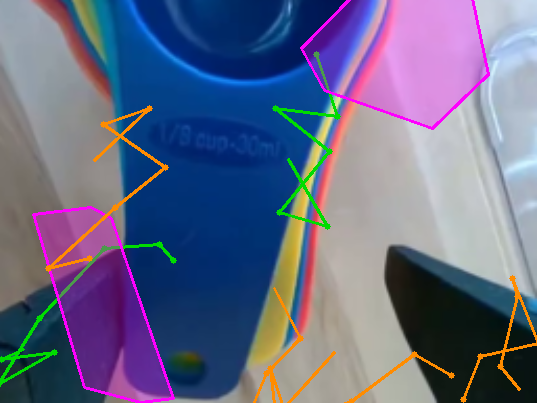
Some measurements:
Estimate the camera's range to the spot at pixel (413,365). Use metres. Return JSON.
{"answer_m": 0.179}

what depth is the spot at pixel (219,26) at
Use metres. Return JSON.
{"answer_m": 0.086}

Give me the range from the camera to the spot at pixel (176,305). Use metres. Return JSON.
{"answer_m": 0.090}

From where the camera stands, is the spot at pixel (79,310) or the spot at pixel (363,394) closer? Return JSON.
{"answer": "spot at pixel (79,310)"}

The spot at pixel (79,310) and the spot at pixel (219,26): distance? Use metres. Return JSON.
{"answer_m": 0.063}

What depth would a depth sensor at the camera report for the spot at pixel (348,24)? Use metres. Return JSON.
{"answer_m": 0.086}

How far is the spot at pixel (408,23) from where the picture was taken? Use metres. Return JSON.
{"answer_m": 0.165}

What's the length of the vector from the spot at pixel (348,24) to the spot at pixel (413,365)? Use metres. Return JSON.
{"answer_m": 0.146}

